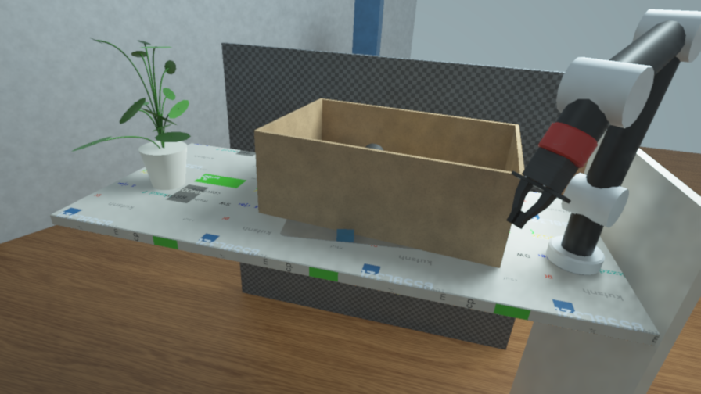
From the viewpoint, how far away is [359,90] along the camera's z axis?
153.6 centimetres

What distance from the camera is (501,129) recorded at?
1127mm

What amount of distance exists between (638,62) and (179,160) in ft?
3.412

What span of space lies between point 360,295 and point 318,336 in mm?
276

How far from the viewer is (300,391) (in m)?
1.626

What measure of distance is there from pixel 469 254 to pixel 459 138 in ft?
1.391

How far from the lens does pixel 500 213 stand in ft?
2.695

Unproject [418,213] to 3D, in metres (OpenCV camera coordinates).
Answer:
(0.152, 0.037, 0.883)

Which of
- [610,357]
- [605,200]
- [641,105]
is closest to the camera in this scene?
[641,105]

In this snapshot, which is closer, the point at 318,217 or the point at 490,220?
the point at 490,220

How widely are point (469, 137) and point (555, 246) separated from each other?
0.408 meters

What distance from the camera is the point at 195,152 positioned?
1403 mm

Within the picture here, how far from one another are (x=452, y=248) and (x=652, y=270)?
375 mm

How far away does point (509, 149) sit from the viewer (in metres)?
1.138

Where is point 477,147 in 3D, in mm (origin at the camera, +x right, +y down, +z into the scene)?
(373, -146, 1170)

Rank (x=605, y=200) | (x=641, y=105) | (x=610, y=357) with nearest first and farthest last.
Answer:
(x=641, y=105) < (x=605, y=200) < (x=610, y=357)

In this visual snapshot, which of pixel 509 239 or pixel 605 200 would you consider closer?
pixel 605 200

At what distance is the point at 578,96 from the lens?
0.583 m

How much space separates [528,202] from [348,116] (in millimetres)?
604

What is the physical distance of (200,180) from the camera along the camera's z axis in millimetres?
1196

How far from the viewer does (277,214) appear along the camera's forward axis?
1017mm

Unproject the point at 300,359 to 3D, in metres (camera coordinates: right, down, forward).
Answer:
(-0.223, 0.722, 1.767)

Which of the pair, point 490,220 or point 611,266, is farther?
point 611,266
